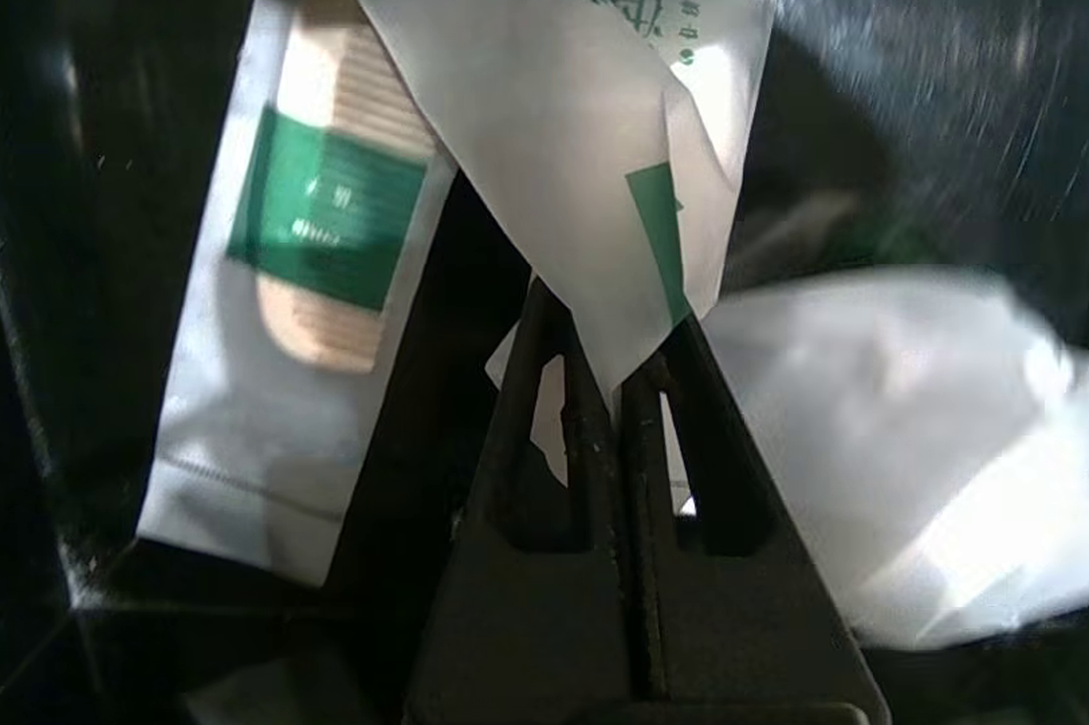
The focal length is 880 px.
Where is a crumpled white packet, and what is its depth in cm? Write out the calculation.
Pixel: (959, 453)
Endpoints: (888, 268), (1055, 615)
Size in pixels = sqrt((1055 - 888)^2 + (615 - 268)^2) = 385 px
Actual size ≈ 5.5 cm
Distance = focal length * actual size / size in pixels = 880 * 5.5 / 385 = 12.6 cm
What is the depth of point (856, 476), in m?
0.13
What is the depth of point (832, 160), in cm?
13.8
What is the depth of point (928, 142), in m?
0.14
